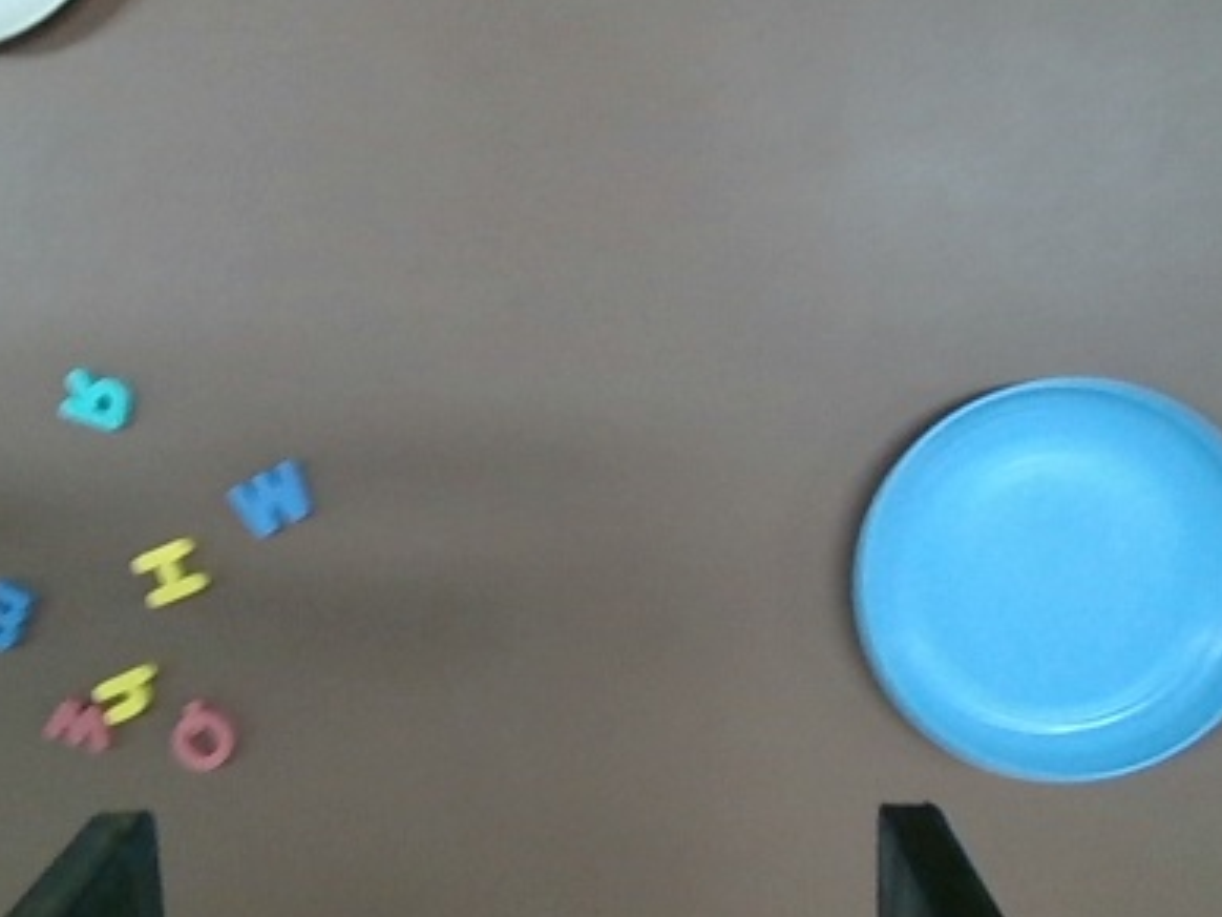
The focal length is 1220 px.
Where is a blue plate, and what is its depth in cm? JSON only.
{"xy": [1069, 562], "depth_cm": 60.2}
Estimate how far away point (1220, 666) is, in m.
0.589
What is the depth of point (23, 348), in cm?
66.3
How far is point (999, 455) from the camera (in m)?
0.601
